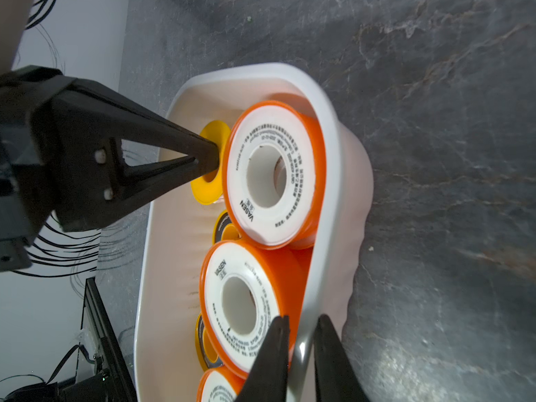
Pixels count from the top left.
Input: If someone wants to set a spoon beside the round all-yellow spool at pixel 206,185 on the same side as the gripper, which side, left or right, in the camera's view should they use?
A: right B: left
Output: A
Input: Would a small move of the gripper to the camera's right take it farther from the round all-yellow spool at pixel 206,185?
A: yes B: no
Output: A
